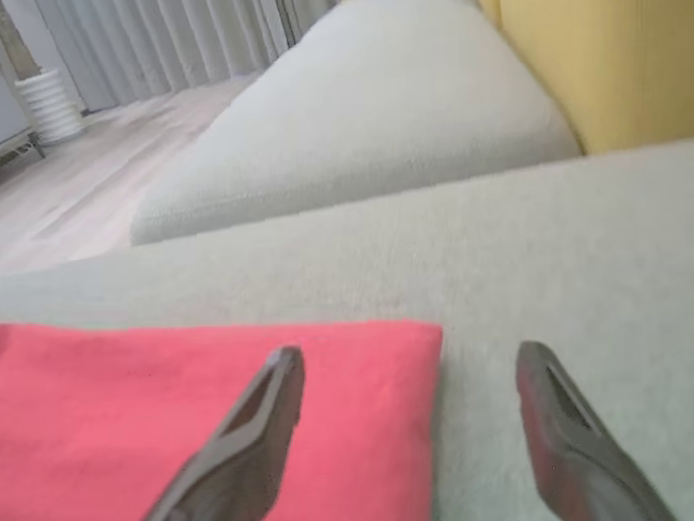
Measured from the camera, pixel (442, 41) is 0.98 m away.
Pixel (264, 51) sits 3.77 m from the camera.
The range from the camera to pixel (465, 245) is 0.30 m.
The distance separating pixel (636, 281) and pixel (465, 245) is roughly 0.10 m.
Of the pair pixel (154, 149) and pixel (636, 281), the one farther out is pixel (154, 149).
The real-world distance between pixel (78, 193) and pixel (154, 149) is approximately 0.43 m.
Out of pixel (426, 13) and pixel (78, 193), the one further from the camera is pixel (78, 193).
